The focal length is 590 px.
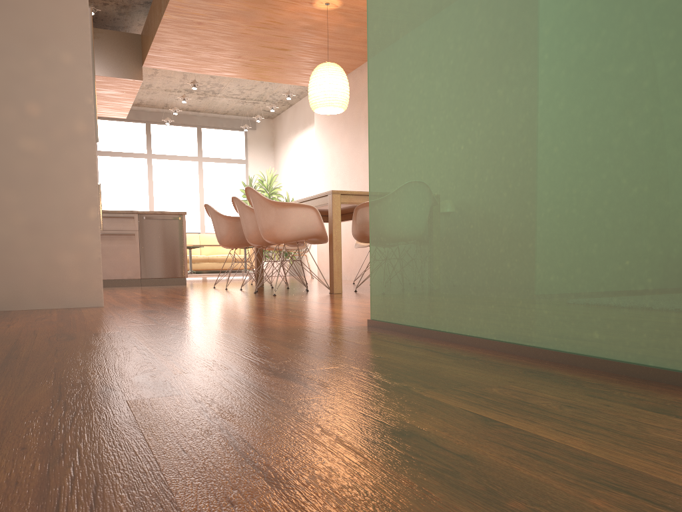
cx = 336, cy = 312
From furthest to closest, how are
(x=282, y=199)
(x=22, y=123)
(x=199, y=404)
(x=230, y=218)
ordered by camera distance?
1. (x=282, y=199)
2. (x=230, y=218)
3. (x=22, y=123)
4. (x=199, y=404)

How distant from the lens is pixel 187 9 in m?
5.87

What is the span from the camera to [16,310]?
11.2 ft

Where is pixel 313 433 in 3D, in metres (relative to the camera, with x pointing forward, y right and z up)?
(0.86, -0.03, -0.17)

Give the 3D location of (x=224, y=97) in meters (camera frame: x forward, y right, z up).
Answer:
(11.15, -2.12, 4.08)

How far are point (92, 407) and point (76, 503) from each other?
446mm

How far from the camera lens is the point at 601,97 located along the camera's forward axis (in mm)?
1265

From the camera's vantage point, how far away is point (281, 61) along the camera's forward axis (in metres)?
7.42

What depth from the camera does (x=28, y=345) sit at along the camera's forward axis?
1.87m

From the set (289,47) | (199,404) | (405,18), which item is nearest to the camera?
(199,404)

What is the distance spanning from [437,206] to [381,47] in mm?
681

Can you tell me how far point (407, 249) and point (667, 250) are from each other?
95 centimetres

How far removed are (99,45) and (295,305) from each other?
5710mm

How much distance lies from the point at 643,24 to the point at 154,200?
38.5 feet

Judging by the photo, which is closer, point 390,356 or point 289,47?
point 390,356

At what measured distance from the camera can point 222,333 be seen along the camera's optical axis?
2.13m

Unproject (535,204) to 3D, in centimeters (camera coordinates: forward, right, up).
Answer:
(146, 49, 27)

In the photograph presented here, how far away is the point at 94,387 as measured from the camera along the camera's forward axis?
120 centimetres

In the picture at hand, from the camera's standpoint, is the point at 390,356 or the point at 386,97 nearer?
the point at 390,356

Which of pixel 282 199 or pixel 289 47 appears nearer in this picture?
pixel 289 47

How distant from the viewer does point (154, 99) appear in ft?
36.8

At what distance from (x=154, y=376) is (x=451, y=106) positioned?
3.75ft

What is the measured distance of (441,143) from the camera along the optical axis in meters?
1.80
